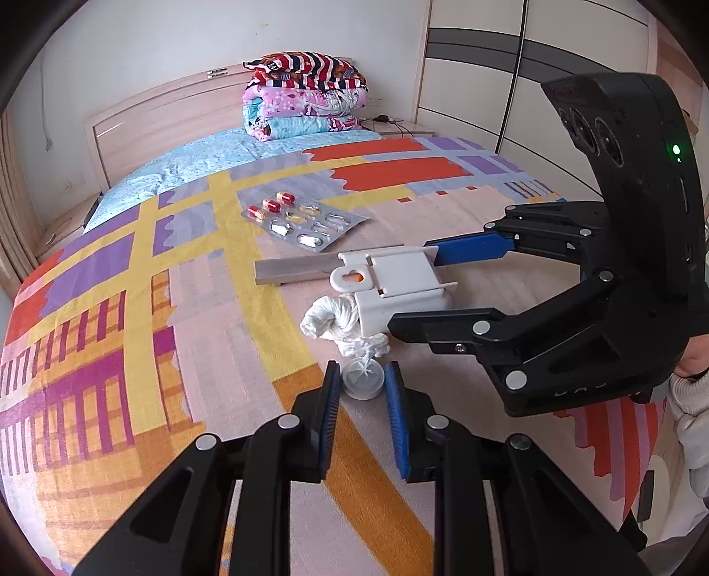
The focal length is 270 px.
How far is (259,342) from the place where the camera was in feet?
0.451

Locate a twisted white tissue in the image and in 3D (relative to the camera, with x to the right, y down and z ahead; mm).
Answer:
(330,319), at (-15, 8, 129)

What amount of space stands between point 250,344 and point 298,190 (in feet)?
0.541

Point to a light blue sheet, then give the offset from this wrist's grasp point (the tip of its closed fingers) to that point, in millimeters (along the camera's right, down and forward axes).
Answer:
(213,155), offset (-719, -748, 900)

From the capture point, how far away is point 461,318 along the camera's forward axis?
0.354 feet

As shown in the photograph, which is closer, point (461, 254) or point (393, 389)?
point (393, 389)

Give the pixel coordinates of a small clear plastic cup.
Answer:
[362,379]

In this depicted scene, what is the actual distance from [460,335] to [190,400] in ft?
0.433

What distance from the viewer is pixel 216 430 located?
0.105 meters

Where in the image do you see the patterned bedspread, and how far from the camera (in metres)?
(133, 310), 0.139 metres

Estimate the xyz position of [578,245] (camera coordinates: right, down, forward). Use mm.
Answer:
(114, -31, 107)

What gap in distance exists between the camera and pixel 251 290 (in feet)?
0.523

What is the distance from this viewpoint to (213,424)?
0.107m

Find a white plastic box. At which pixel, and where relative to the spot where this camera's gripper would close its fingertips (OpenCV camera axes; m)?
(399, 288), offset (0.019, -0.042, 0.007)

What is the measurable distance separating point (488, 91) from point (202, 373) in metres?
2.101

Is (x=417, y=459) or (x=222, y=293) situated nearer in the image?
(x=417, y=459)

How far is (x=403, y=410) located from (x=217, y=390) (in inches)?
3.65

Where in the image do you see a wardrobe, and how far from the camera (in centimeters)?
(479,89), 132.1 centimeters

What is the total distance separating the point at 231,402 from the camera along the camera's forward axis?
115mm

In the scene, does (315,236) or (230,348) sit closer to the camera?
(230,348)

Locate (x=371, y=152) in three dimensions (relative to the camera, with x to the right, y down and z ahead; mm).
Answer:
(12, -198, 318)

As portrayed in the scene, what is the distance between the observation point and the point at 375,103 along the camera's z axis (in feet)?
5.508

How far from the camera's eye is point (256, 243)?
0.187 m
